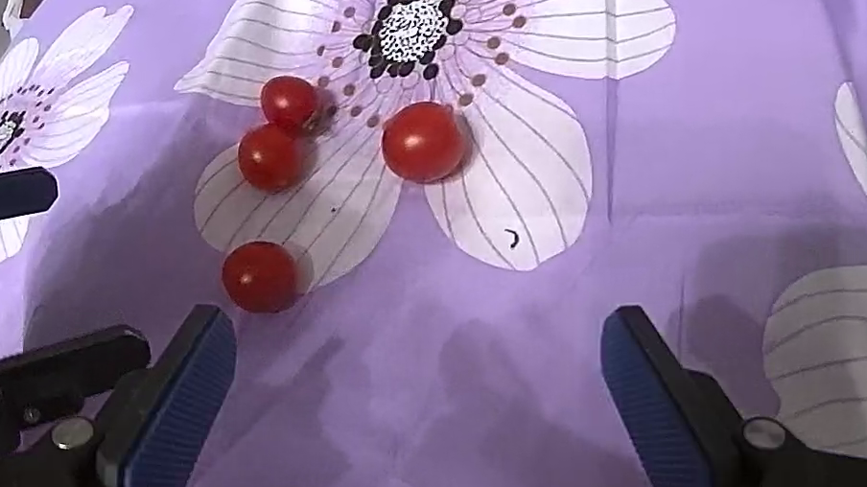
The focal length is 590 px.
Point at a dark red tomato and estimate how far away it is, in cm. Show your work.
Location: (424, 137)
Opposite edges: (384, 158), (461, 127)
Apparent size = sqrt((461 - 384)^2 + (158 - 127)^2) = 83 px
True size: about 3.2 cm
Distance = focal length * true size / apparent size = 590 * 3.2 / 83 = 22.7 cm
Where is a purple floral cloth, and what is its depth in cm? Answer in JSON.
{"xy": [674, 3], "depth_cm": 22.8}
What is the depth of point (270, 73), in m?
0.286
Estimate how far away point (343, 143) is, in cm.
26.1
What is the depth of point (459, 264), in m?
0.211
